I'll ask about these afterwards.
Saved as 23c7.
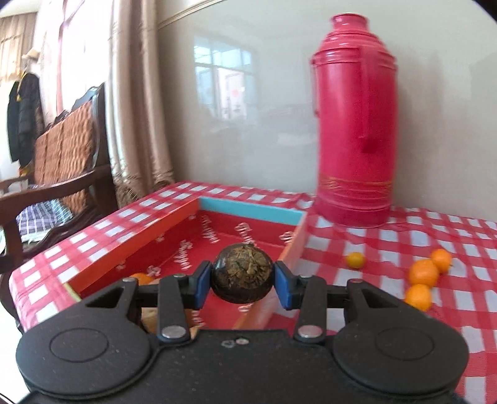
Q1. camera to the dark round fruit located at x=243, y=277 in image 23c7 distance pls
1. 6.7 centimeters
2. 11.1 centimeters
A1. 2.

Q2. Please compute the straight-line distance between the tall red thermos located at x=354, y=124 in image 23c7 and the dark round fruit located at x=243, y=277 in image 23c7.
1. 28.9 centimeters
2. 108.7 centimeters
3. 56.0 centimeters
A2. 1.

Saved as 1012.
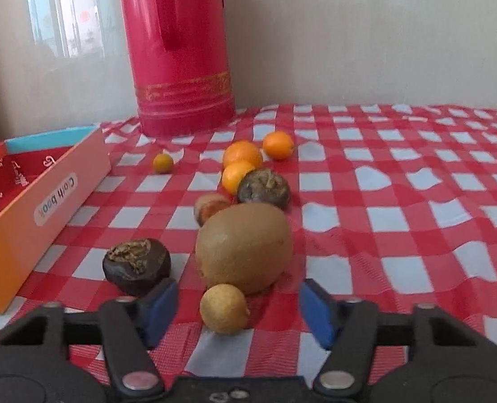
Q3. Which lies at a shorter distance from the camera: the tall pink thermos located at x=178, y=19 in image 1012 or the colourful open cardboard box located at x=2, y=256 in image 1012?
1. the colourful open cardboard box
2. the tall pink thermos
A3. 1.

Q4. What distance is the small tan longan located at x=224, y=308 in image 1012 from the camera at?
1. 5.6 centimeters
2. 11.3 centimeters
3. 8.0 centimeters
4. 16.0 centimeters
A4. 4.

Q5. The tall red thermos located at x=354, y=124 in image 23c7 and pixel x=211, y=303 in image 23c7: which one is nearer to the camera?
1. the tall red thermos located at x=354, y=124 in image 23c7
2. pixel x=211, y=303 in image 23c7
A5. 2.

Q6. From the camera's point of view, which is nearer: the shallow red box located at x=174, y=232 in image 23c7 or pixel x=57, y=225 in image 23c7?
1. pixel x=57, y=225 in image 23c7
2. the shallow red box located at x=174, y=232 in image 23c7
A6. 2.

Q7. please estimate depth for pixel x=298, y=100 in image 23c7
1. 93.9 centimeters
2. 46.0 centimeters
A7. 2.

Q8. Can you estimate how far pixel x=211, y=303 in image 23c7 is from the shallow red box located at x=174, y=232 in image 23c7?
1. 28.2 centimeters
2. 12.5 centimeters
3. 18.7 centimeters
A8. 2.

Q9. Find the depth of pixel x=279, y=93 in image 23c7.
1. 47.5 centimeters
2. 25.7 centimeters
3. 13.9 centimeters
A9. 1.

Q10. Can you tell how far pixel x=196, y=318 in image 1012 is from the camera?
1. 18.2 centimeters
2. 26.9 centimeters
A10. 1.

